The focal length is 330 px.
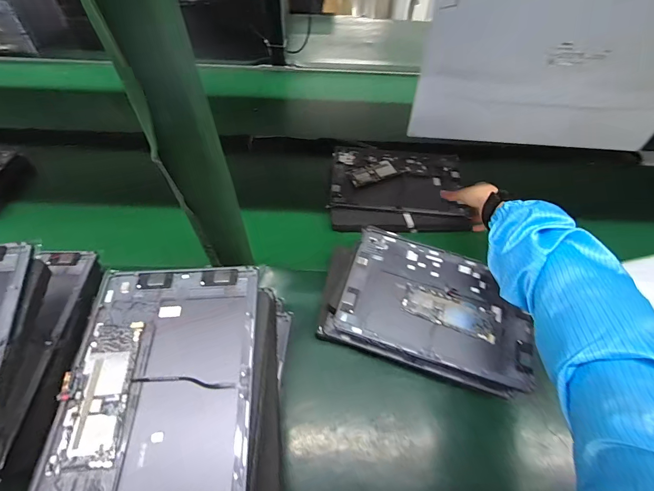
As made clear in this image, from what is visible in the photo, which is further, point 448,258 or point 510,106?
point 510,106

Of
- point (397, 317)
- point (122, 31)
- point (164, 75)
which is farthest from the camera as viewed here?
point (397, 317)

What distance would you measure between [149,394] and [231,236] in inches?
7.56

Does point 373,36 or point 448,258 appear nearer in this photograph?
point 448,258

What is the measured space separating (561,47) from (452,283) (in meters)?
0.370

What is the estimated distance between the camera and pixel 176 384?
1.011ft

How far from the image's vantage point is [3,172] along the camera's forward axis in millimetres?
607

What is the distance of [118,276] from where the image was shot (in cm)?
36.6

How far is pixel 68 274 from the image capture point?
1.427ft

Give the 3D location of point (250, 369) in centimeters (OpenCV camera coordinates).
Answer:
(-7.3, 11.8, 31.3)

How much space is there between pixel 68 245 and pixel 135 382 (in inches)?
17.18

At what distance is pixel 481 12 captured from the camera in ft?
1.577

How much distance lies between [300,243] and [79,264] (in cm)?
33.2

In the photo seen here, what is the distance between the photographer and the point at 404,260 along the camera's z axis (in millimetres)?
487

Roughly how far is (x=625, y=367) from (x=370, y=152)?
1.797 feet

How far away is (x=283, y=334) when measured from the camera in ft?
1.379

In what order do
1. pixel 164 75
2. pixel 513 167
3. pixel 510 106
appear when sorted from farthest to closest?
pixel 513 167, pixel 510 106, pixel 164 75

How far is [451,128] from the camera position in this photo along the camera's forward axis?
23.75 inches

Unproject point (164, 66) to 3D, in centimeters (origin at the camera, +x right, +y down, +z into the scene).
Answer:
(-11.8, -13.0, 23.8)

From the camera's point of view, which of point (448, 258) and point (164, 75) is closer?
point (164, 75)

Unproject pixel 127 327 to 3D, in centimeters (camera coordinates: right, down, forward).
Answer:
(-20.3, 8.4, 33.5)

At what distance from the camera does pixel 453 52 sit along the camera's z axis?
1.737 ft

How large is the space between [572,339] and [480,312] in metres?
0.162
